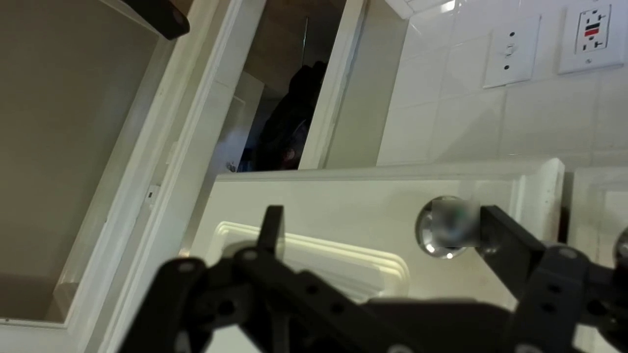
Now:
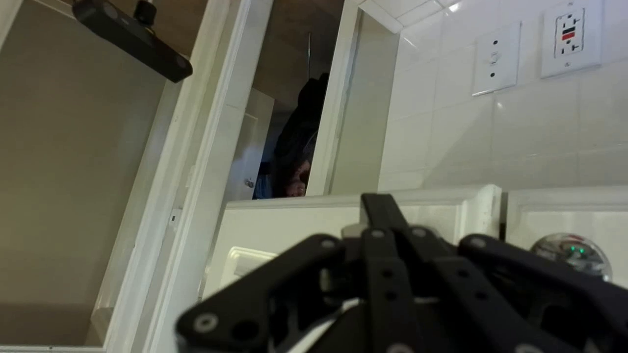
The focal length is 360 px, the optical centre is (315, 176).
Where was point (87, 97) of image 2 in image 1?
[67, 61]
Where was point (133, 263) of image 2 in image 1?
[103, 238]
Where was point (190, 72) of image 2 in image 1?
[187, 30]
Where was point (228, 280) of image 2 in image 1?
[214, 256]
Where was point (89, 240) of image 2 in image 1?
[57, 211]
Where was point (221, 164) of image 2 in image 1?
[205, 143]
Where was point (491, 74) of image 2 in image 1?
[505, 67]
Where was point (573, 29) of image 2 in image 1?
[597, 25]
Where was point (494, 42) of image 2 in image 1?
[511, 34]
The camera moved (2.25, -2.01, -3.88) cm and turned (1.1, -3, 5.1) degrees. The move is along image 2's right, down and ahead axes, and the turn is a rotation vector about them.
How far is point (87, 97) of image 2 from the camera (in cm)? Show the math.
In image 1: (67, 61)
Lens distortion: small
With the camera's turn undone = (67, 61) rotated by (-1.1, 3, -5.1) degrees = (87, 93)
Disparity in y = 93 - 97 = -4 px, too small to triangulate
Depth ≈ 267.5 cm
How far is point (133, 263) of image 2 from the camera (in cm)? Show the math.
In image 1: (103, 238)
Lens distortion: small
With the camera's turn undone = (103, 238) rotated by (-1.1, 3, -5.1) degrees = (133, 261)
Disparity in y = 261 - 263 = -2 px, too small to triangulate
Depth ≈ 176.5 cm
